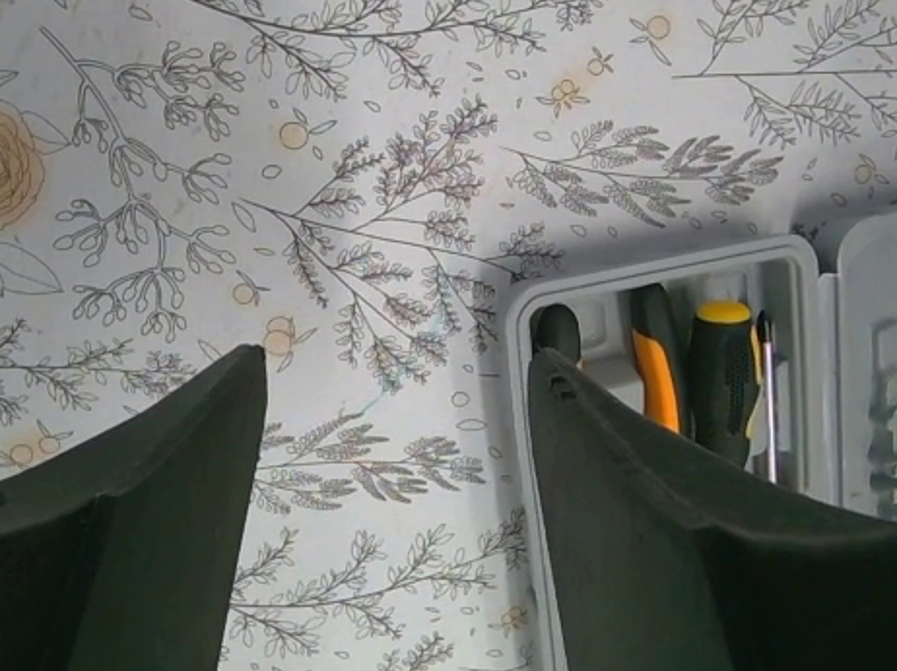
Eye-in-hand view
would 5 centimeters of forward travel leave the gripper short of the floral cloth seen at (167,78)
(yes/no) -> yes
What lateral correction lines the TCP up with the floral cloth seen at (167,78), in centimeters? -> 7.2 centimeters to the left
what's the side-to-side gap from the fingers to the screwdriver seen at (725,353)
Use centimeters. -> 11.2 centimeters to the right
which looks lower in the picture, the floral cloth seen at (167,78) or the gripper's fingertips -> the gripper's fingertips
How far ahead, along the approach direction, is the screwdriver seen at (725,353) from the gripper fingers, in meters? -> ~0.062 meters
